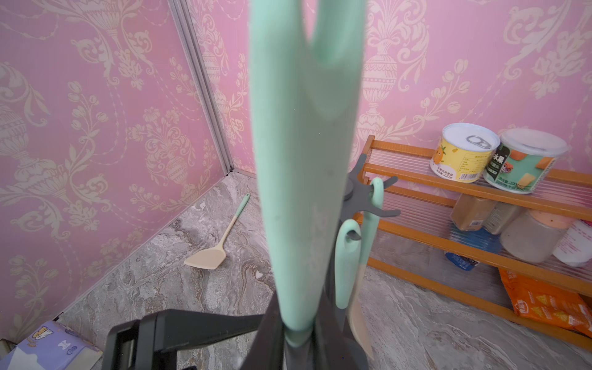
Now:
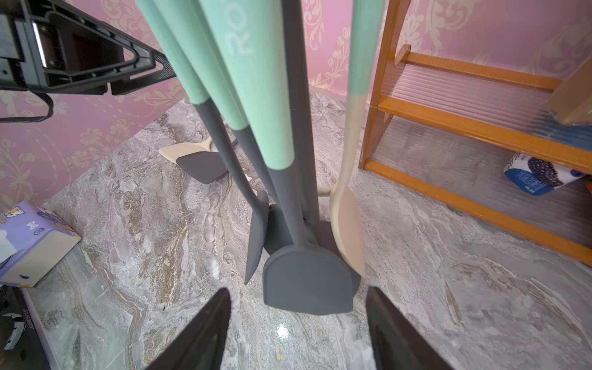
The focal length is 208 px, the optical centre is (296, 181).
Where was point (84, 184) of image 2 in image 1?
[103, 295]
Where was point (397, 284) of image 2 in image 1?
[391, 356]
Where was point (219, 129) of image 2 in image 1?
moved
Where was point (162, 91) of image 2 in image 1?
[175, 199]
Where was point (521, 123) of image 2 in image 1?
[440, 230]
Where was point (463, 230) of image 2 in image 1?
[429, 303]
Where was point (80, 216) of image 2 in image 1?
[100, 329]
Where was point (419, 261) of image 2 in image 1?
[403, 333]
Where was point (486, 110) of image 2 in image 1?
[420, 221]
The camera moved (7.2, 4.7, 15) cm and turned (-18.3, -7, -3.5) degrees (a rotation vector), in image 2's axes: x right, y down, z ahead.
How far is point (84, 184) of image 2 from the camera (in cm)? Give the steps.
Match in image 1: (103, 295)
Lens distortion: small, but non-square pixels can throw off triangulation
Estimated depth ≈ 50.3 cm
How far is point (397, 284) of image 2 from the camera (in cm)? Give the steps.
Match in image 1: (391, 356)
Lens distortion: small, but non-square pixels can throw off triangulation
Estimated depth ≈ 31.8 cm
